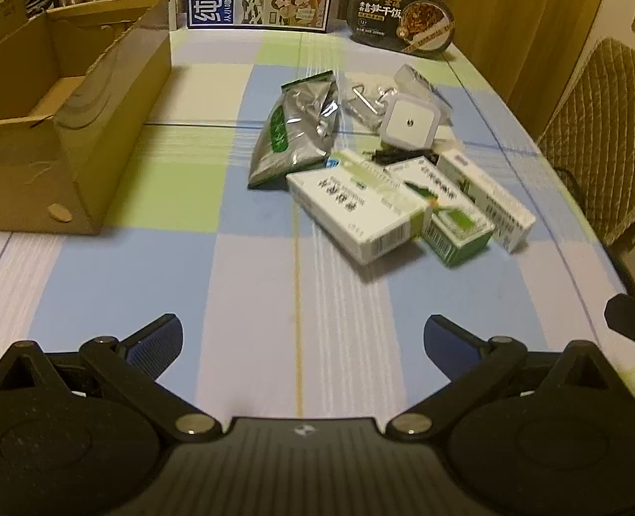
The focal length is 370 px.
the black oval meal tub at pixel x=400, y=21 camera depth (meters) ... 0.58
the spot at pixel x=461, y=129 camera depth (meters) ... 0.48
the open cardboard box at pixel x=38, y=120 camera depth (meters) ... 0.19
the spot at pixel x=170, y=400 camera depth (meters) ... 0.07
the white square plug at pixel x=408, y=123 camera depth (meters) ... 0.41
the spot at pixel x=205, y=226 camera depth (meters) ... 0.32
